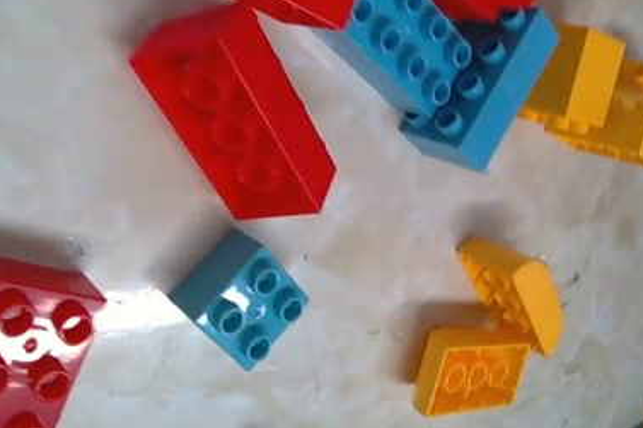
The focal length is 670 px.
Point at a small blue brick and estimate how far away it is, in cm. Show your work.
Position in the image: (243, 297)
Edge pixels: (202, 259), (280, 333)
Apparent size = √((280 − 202)² + (333 − 259)²) = 108 px
Actual size ≈ 3.6 cm
Distance = focal length × actual size / apparent size = 670 × 3.6 / 108 = 22.3 cm
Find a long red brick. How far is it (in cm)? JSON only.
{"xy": [232, 109], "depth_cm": 18.6}
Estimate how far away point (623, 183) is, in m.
0.383
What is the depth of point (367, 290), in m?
0.274
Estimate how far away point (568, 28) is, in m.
0.279
